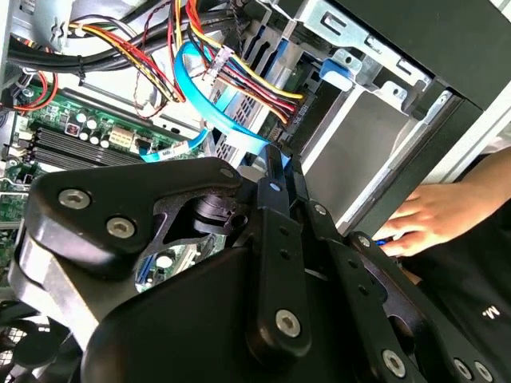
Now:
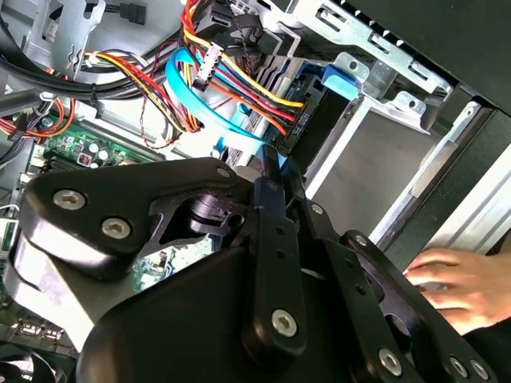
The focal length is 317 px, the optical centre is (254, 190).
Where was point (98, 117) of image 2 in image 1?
[81, 85]
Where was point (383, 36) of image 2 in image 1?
[377, 38]
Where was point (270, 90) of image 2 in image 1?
[266, 70]
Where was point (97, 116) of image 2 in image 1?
[80, 84]
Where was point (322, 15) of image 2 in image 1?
[326, 21]
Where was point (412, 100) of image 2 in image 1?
[396, 89]
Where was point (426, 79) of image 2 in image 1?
[410, 74]
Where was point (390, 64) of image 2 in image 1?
[381, 62]
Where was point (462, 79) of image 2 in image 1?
[439, 74]
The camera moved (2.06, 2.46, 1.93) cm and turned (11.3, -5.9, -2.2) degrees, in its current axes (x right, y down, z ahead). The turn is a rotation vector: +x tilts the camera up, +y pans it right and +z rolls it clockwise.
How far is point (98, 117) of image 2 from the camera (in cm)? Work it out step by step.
Match in image 1: (81, 85)
Lens distortion: small
Corrected for the turn = (81, 85) rotated by (-11.3, 5.9, 2.2) degrees = (130, 149)
Shift in x = 130 - 98 = 32 px
Pixels from centre = 130 - 254 = -124 px
Depth = (focal length * move right - pixels from centre * move ahead) / shift = (317 * 2.06 - (-124) * 1.93) / 32 = (653.02 - (-239.32)) / 32 = 892.34 / 32 = 27.9 cm
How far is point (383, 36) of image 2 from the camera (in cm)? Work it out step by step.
Match in image 1: (377, 38)
Lens distortion: small
Corrected for the turn = (377, 38) rotated by (-11.3, 5.9, 2.2) degrees = (411, 109)
Shift in y = 109 - 36 = 73 px
Pixels from centre = 109 - 190 = -81 px
Depth = (focal length * move down - pixels from centre * move ahead) / shift = (317 * 2.46 - (-81) * 1.93) / 73 = (779.82 - (-156.33)) / 73 = 936.15 / 73 = 12.8 cm
